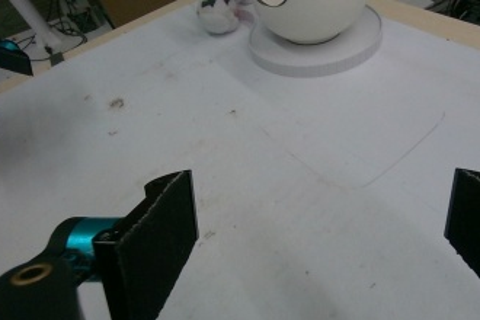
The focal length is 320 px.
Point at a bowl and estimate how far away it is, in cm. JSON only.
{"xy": [310, 18], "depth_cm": 32.2}
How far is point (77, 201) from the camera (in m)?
0.29
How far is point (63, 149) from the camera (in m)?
0.34
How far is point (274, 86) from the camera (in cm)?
35.2
